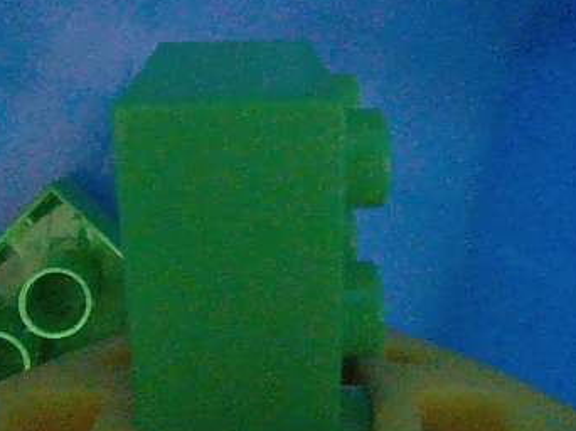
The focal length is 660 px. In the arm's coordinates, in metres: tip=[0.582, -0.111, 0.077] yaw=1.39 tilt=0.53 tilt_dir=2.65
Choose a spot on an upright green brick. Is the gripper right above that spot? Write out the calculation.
Upright green brick: pixel (233, 258)
Where the gripper would land: (257, 362)
Error right in the picture ≈ -0.008 m
Error up in the picture ≈ 0.022 m
Picture right, in the arm's axes = (cos(yaw), sin(yaw)) = (cos(1.39), sin(1.39)) = (0.180, 0.984)
Picture up, in the arm's axes = (-sin(yaw), cos(yaw)) = (-0.984, 0.180)
Move = error right × picture right + error up × picture up = -0.008 × (0.180, 0.984) + 0.022 × (-0.984, 0.180) = (-0.023, -0.004) m
Goal = tip + move = (0.582, -0.111) + (-0.023, -0.004) = (0.559, -0.115) m
Length of the move = √((-0.023)² + (-0.004)²) = 0.023 m
Lined up (within 0.02 m)? 0.023 ≥ 0.02, so no
